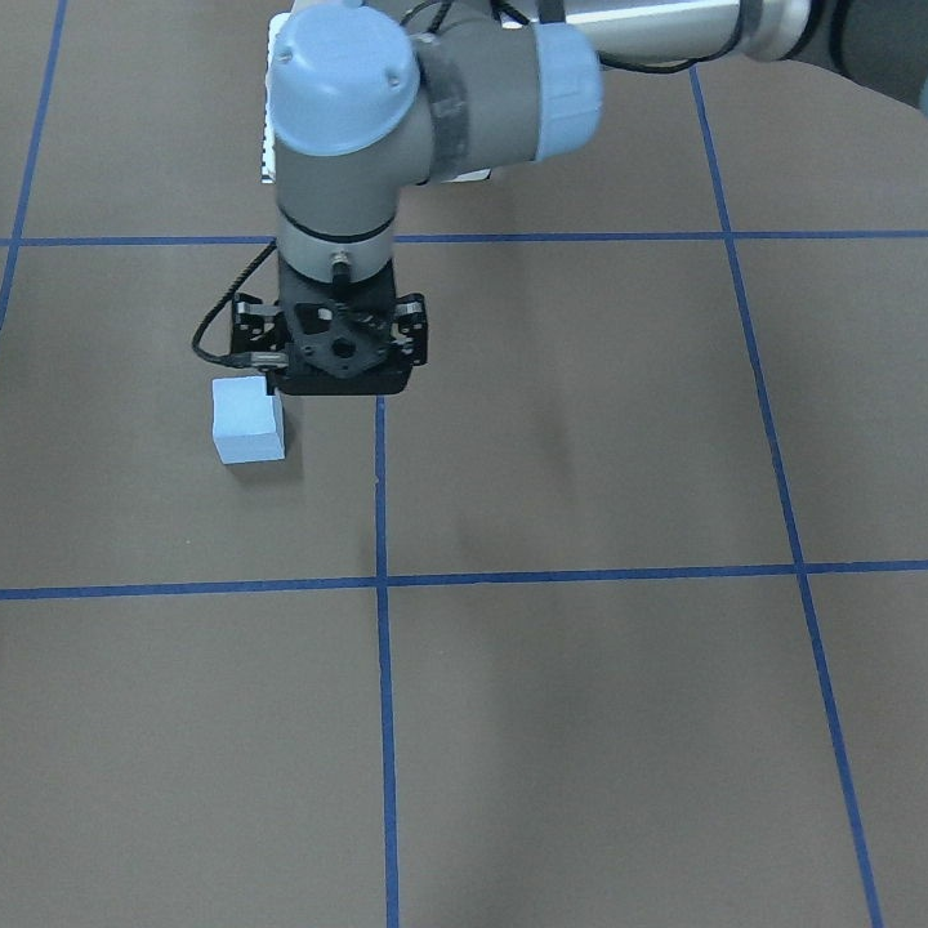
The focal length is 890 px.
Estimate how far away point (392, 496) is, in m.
0.88
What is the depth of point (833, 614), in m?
0.84
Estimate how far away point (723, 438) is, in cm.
91.6
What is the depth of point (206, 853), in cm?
73.2
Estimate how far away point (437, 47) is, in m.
0.49
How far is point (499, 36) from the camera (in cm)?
50.2
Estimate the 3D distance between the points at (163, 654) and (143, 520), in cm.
13.1
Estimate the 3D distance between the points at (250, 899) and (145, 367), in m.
0.52
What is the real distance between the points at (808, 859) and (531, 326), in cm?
56.9
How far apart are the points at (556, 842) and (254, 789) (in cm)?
25.8
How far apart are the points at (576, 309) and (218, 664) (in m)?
0.52
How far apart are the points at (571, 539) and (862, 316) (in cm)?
43.4
